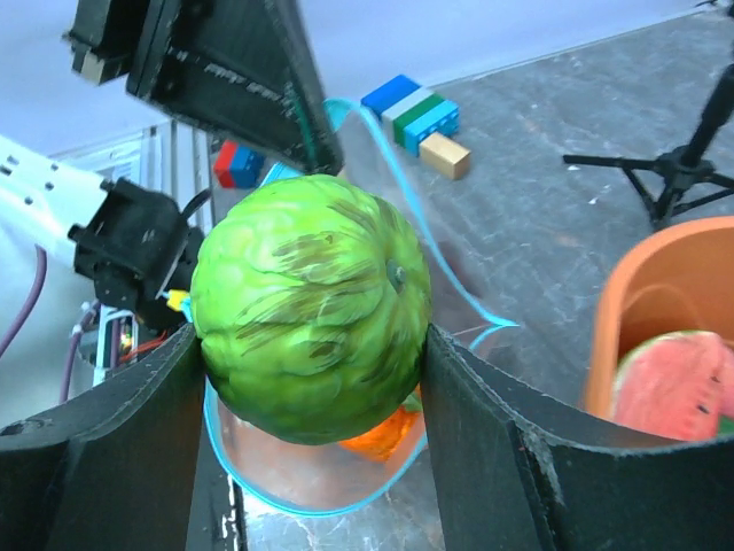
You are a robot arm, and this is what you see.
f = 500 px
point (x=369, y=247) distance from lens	11.9 cm.
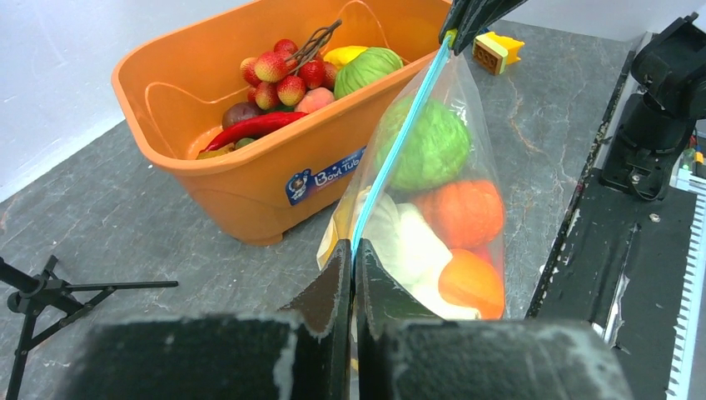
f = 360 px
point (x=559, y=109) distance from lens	54.2 cm.
